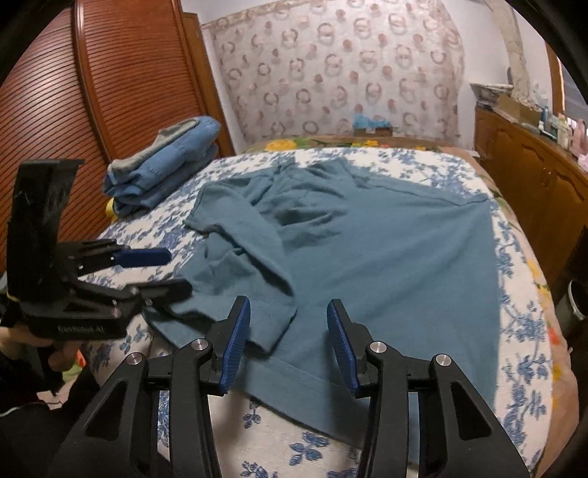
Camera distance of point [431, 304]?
12.9 cm
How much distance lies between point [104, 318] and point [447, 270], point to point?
23.9 cm
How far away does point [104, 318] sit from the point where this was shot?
9.4 cm
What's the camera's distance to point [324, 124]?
189.7 cm
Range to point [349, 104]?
169.3 cm
